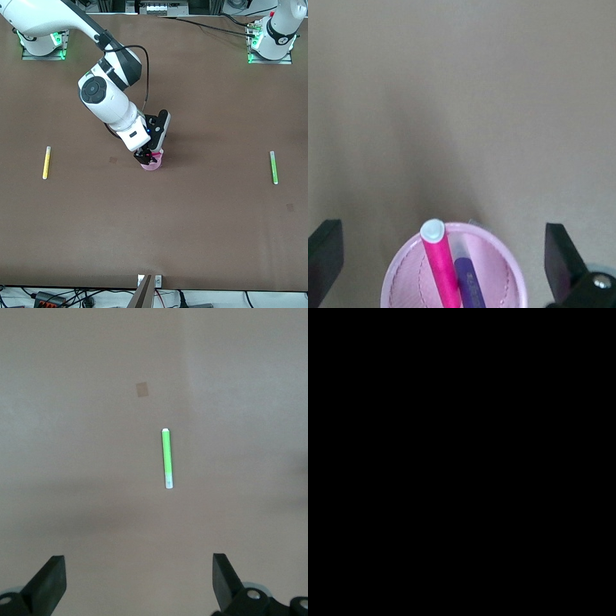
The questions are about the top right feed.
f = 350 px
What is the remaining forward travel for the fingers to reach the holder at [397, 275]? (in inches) 2.1
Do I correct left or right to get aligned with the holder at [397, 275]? left
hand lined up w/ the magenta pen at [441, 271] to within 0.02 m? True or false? False.
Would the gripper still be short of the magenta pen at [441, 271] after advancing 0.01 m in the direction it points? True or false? True.
